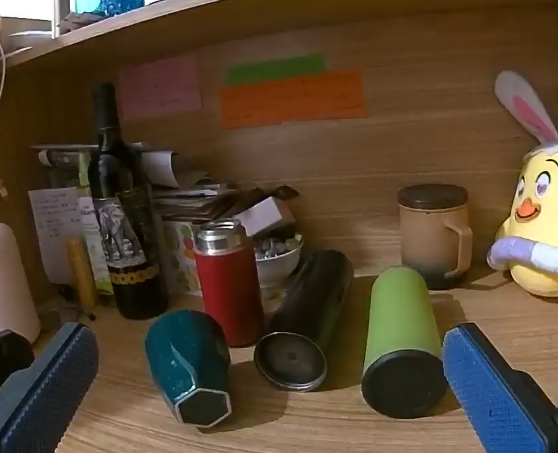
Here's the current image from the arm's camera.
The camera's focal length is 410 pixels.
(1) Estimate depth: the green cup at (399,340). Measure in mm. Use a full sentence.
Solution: In this image, the depth of the green cup at (399,340) is roughly 290 mm.
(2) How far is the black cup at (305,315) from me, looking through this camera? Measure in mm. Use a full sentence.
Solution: The black cup at (305,315) lies at roughly 362 mm from the camera.
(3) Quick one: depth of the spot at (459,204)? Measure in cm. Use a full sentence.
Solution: In this image, the depth of the spot at (459,204) is roughly 44.8 cm.
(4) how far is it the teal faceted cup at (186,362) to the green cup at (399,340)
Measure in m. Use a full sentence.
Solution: The vector from the teal faceted cup at (186,362) to the green cup at (399,340) has a length of 0.162 m.
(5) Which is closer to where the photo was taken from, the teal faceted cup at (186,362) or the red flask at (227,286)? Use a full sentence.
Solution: From the camera's viewpoint, the closer of the teal faceted cup at (186,362) and the red flask at (227,286) is the teal faceted cup.
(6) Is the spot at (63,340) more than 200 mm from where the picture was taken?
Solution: No
